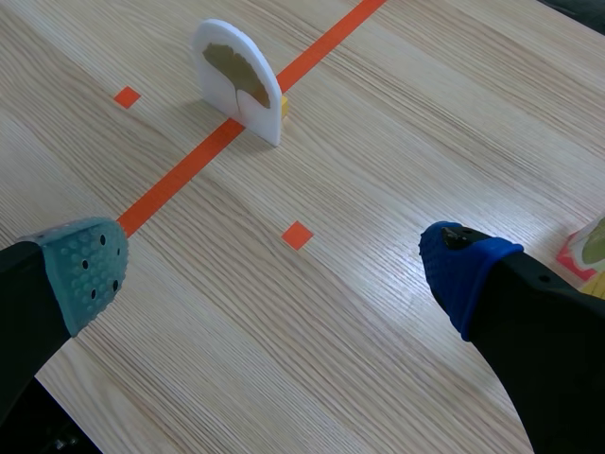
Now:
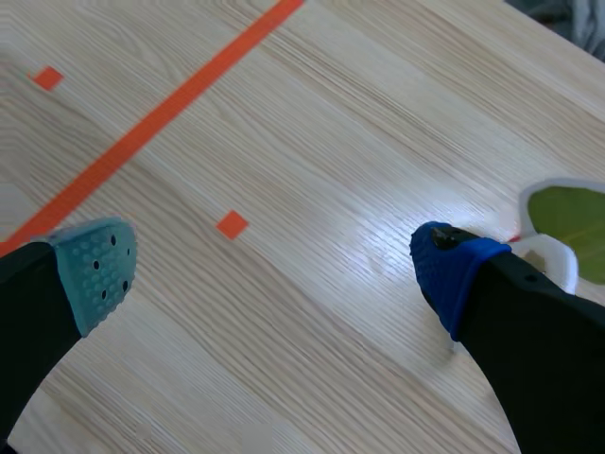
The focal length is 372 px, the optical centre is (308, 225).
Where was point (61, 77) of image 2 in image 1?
[139, 96]
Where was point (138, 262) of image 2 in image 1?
[207, 269]
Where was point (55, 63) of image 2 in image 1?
[133, 84]
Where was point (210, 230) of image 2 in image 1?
[275, 240]
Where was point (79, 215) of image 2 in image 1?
[152, 222]
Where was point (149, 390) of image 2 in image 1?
[218, 394]
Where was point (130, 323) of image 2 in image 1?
[200, 327]
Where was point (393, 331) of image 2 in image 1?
[459, 345]
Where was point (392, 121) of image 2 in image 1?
[452, 135]
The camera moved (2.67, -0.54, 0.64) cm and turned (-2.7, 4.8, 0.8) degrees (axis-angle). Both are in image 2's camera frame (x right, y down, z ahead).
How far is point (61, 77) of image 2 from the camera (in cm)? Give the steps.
In image 1: (139, 96)
Lens distortion: small
Corrected for the turn = (139, 96) rotated by (2.7, -4.8, -0.8) degrees = (94, 73)
Shift in x = 94 - 61 = 33 px
Pixels from centre = 94 - 308 = -214 px
Depth = (focal length × move right - pixels from centre × move ahead) / shift = (372 × 2.67 - (-214) × 0.64) / 33 = (993.24 - (-136.96)) / 33 = 1130.2 / 33 = 34.2 cm
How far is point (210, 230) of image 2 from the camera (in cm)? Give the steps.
In image 1: (275, 240)
Lens distortion: small
Corrected for the turn = (275, 240) rotated by (2.7, -4.8, -0.8) degrees = (243, 223)
Shift in x = 243 - 210 = 33 px
Pixels from centre = 243 - 308 = -65 px
Depth = (focal length × move right - pixels from centre × move ahead) / shift = (372 × 2.67 - (-65) × 0.64) / 33 = (993.24 - (-41.6)) / 33 = 1034.84 / 33 = 31.4 cm
